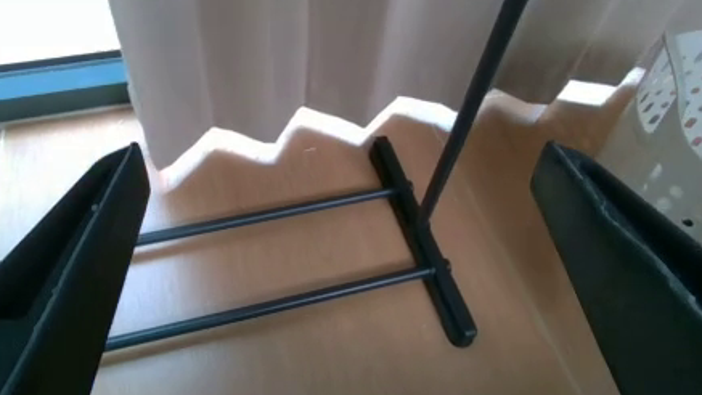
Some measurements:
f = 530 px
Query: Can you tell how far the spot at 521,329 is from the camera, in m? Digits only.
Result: 0.881
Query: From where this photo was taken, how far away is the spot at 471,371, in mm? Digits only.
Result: 828
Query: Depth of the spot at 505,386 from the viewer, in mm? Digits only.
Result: 822
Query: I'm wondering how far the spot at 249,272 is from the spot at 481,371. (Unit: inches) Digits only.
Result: 15.6
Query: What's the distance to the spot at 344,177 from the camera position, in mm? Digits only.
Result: 1022
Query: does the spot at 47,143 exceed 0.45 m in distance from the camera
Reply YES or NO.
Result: YES
